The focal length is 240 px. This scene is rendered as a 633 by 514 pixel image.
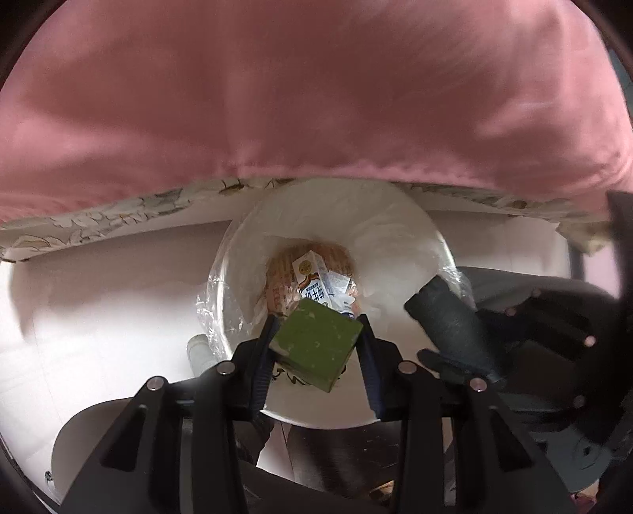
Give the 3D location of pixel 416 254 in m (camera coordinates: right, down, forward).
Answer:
(0.115, -0.011, 0.270)

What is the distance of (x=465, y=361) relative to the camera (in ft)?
0.36

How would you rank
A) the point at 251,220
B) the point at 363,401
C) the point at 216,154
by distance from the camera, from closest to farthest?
the point at 216,154 → the point at 251,220 → the point at 363,401

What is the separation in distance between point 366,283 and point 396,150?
1.148ft

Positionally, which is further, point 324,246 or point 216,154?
point 324,246

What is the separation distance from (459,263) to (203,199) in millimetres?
616

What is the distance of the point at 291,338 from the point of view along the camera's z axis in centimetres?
9.3

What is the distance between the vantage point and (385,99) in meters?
0.06

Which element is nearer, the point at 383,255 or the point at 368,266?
the point at 383,255

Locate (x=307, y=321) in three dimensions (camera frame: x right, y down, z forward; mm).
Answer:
(-5, 24, 99)

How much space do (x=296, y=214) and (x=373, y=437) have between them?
1.159 ft

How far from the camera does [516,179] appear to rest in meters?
0.11

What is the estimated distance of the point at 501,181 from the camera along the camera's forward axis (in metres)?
0.12

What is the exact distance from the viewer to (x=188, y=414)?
60 millimetres

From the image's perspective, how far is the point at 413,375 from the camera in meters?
0.07

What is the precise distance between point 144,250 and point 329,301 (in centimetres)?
40.2

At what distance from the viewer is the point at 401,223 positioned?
0.857ft

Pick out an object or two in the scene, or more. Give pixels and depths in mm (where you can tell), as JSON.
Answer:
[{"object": "thin dark furniture leg", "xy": [577, 261]}, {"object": "lined white bin", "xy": [396, 237], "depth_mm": 289}, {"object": "broad pink satin fabric", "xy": [317, 87], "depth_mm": 53}, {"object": "small carton", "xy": [317, 281], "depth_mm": 419}, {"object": "green block", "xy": [317, 348], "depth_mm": 91}]
